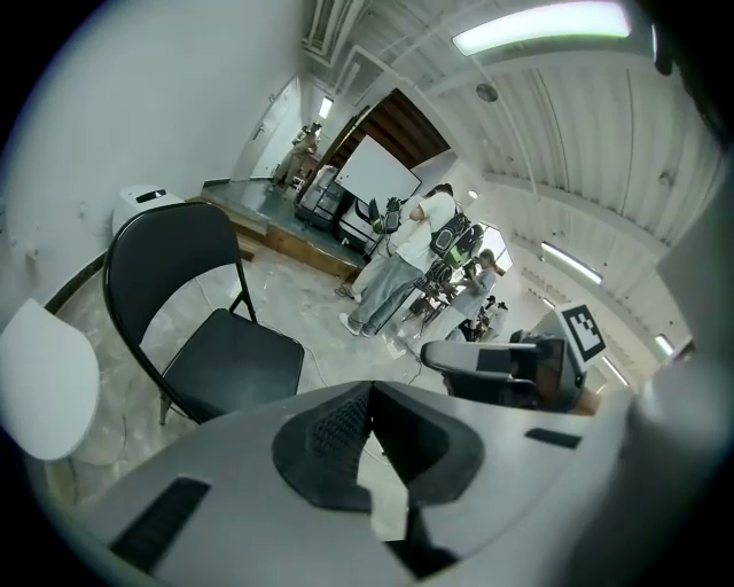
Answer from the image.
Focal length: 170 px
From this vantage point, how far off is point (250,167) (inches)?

103.7 inches.

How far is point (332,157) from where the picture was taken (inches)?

122.6 inches.

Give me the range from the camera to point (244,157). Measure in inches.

82.9 inches.

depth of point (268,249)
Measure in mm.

1968 millimetres.

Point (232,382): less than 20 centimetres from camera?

Nope.

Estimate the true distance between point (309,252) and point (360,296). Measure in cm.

92.2 centimetres.

